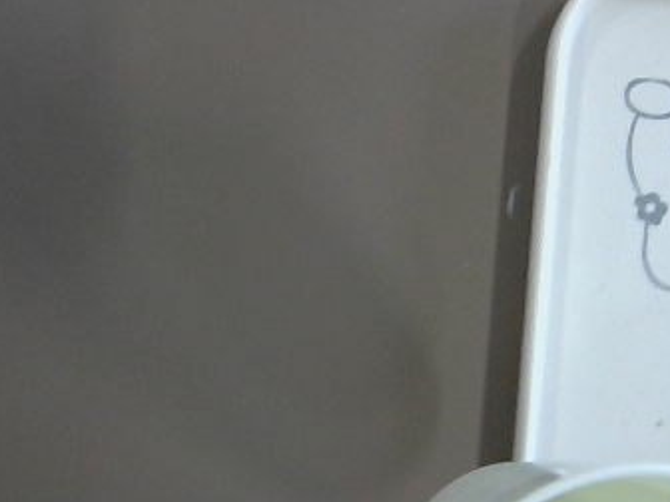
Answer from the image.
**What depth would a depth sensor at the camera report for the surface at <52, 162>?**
The surface at <52, 162> sits about 256mm away.

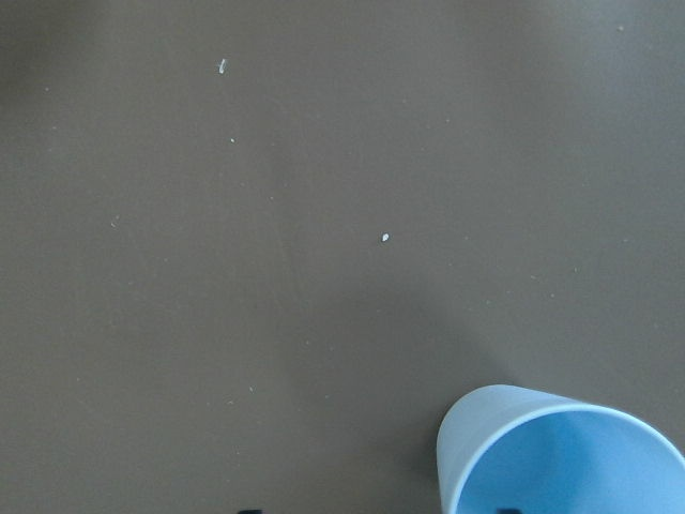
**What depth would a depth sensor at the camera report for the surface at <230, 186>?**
The surface at <230, 186> sits about 236mm away.

